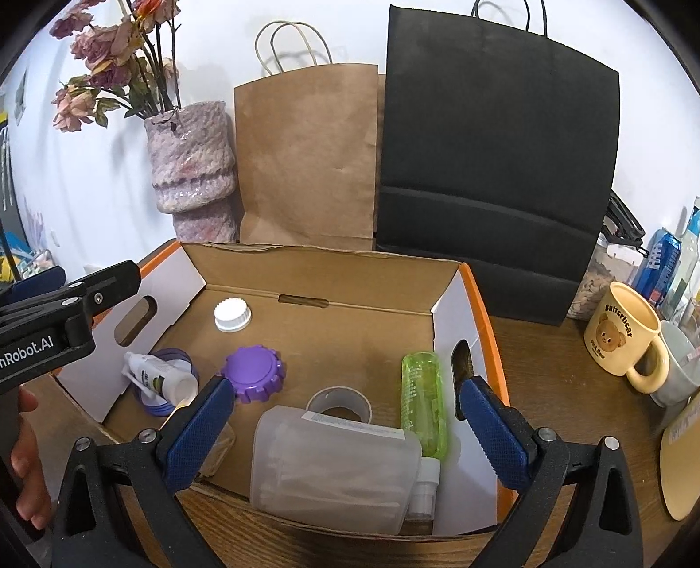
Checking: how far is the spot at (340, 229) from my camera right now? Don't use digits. three hundred twenty-one millimetres
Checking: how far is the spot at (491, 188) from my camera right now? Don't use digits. two hundred twenty-three millimetres
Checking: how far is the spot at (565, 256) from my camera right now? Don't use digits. two hundred twenty-seven millimetres
